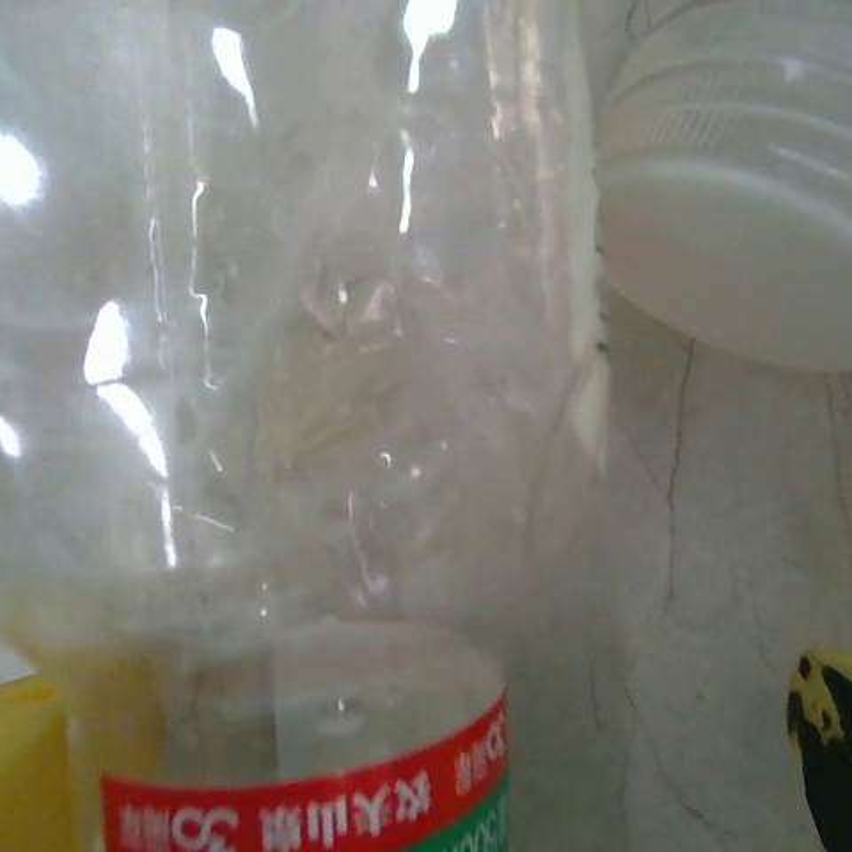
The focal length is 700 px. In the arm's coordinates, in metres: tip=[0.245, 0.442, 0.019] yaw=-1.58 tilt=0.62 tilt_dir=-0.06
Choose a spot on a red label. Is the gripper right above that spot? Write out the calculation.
Red label: at (394, 803)
Going straight down, the gripper lands at: (471, 691)
Offset right in the picture ≈ -0.008 m
Offset up in the picture ≈ -0.001 m
Picture right, in the arm's axes = (cos(yaw), sin(yaw)) = (cos(-1.58), sin(-1.58)) = (-0.009, -1.000)
Picture up, in the arm's axes = (-sin(yaw), cos(yaw)) = (1.000, -0.009)
Move = offset right * picture right + offset up * picture up = -0.008 * (-0.009, -1.000) + (-0.001) * (1.000, -0.009) = (-0.001, 0.008) m
New position = tip + move = (0.245, 0.442) + (-0.001, 0.008) = (0.244, 0.450) m
Length of the move = sqrt((-0.001)^2 + 0.008^2) = 0.008 m
Lined up (within 0.02 m)? 0.008 < 0.02, so yes
